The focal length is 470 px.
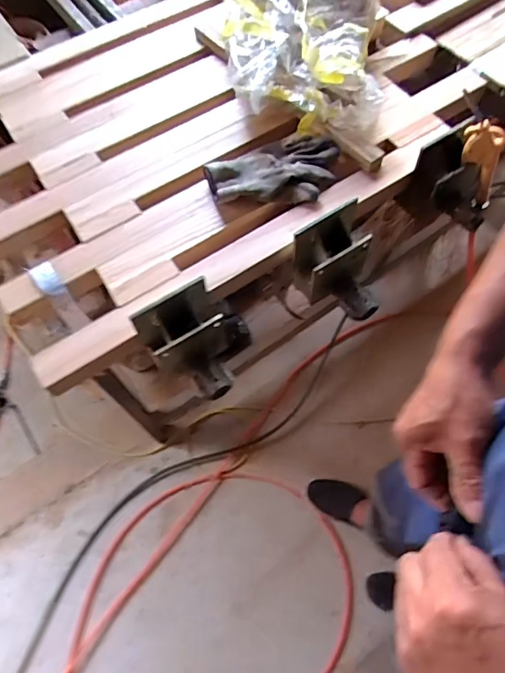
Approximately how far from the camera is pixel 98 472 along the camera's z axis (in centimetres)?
134.8

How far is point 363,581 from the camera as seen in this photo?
120.7 cm

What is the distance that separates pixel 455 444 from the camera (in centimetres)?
39.5

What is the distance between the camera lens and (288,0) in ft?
2.243

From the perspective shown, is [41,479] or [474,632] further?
[41,479]

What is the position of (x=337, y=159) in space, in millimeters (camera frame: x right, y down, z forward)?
(131, -273, 723)

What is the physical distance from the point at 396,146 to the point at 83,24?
0.687 meters

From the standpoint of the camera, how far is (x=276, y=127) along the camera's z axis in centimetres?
78.2

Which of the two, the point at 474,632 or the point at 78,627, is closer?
the point at 474,632

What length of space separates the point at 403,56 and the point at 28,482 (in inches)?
53.76

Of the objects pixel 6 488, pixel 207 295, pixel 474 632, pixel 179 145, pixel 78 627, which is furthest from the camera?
pixel 6 488

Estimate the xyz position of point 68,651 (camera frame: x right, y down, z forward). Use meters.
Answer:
(-0.452, 0.770, 1.190)

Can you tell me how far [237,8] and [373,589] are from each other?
126.0 cm

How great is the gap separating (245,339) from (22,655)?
0.980 metres

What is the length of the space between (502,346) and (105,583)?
1.197m

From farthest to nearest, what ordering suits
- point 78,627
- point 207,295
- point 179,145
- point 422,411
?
1. point 78,627
2. point 179,145
3. point 207,295
4. point 422,411

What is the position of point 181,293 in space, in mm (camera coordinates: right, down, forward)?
(-94, -57, 624)

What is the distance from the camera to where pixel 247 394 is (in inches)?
55.58

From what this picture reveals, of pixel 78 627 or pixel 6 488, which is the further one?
pixel 6 488

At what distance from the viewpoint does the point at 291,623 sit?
47.61 inches

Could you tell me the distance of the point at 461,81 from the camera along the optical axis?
31.35 inches

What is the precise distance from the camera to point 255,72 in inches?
26.59

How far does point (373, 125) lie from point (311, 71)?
134 mm
